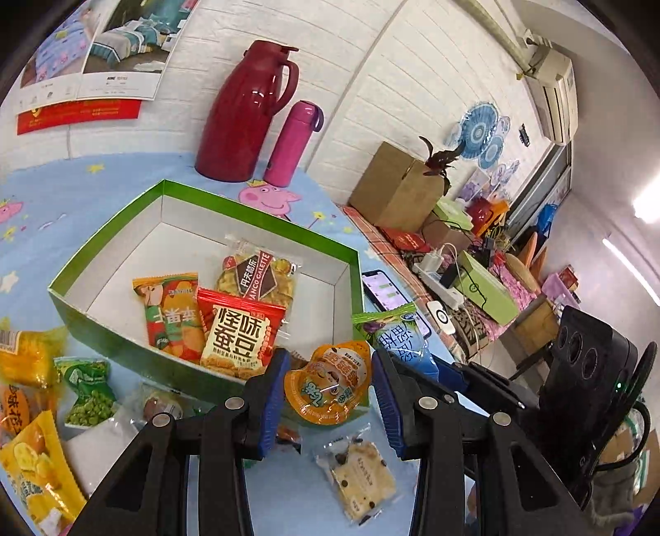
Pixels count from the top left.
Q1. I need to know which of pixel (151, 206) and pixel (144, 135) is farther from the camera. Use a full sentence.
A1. Of the two, pixel (151, 206) and pixel (144, 135), the farther is pixel (144, 135).

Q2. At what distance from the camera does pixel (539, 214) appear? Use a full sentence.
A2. From where the picture was taken, pixel (539, 214) is about 199.2 cm away.

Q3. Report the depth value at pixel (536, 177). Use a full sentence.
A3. Pixel (536, 177) sits 138.8 cm from the camera.

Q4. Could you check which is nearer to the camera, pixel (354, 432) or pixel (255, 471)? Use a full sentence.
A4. In the depth comparison of pixel (354, 432) and pixel (255, 471), the closer one is pixel (255, 471).

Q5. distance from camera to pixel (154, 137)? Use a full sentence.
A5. By my estimate, pixel (154, 137) is 37.8 cm from the camera.

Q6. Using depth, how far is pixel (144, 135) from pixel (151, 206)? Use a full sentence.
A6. Pixel (144, 135) and pixel (151, 206) sit about 31.5 cm from each other.

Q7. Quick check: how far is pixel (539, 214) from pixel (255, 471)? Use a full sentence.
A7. Measured in 3D, the distance from pixel (539, 214) to pixel (255, 471) is 312.5 cm.

